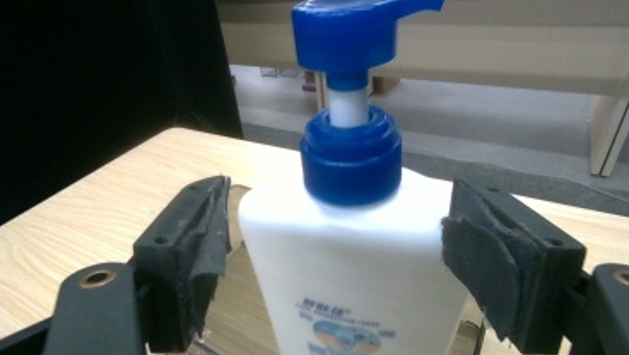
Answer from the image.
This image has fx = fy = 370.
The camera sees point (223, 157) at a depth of 59.2 centimeters.
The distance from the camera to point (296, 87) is 242.7 centimeters.
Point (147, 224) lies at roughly 47.3 centimeters from the camera.
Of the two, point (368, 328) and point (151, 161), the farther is point (151, 161).
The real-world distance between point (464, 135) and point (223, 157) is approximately 145.6 centimeters.
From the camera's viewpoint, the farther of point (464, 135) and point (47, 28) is point (464, 135).
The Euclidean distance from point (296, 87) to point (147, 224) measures 206.1 centimeters.
